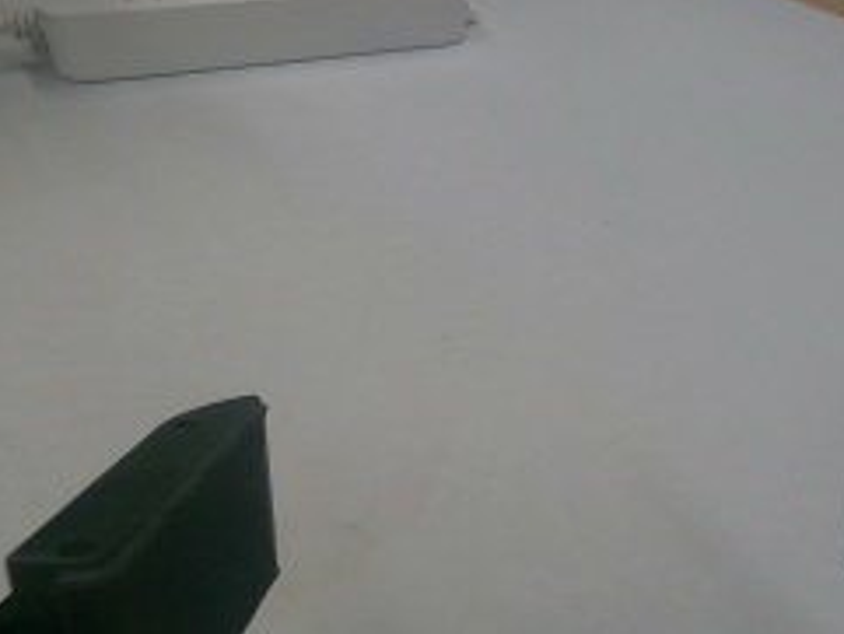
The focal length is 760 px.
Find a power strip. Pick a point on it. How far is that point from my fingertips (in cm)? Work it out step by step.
Where the fingertips would meet: at (542, 432), depth: about 11.2 cm
Power strip: at (134, 22), depth: about 34.3 cm
Ahead = object depth - fingertip depth = 34.3 - 11.2 = 23.1 cm
Right of the fingertips: about -16.6 cm
Down from the fingertips: about -17.2 cm
Distance = sqrt(ahead^2 + right^2 + down^2) = sqrt(23.1^2 + (-16.6)^2 + (-17.2)^2) = 33.2 cm
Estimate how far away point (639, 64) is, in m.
0.393
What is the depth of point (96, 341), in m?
0.226
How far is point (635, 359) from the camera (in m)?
0.231
